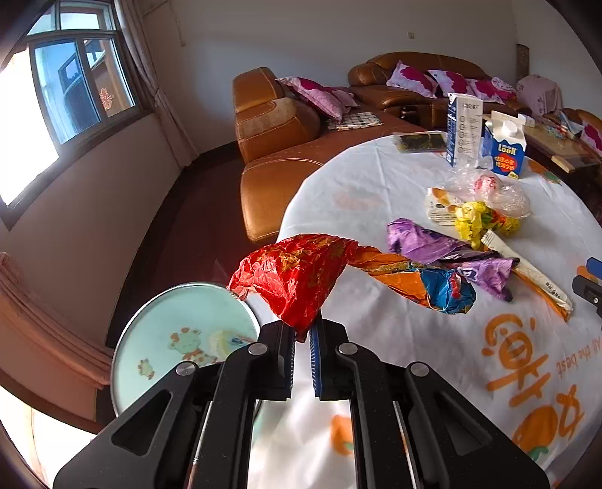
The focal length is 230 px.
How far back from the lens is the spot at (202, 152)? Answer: About 236.6 cm.
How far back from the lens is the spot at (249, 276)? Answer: About 11.9 cm.
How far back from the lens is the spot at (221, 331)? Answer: About 32.4 cm.
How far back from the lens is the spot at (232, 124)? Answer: About 226.5 cm.
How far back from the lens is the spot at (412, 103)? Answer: About 148.9 cm.
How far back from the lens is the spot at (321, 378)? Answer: About 7.0 cm.
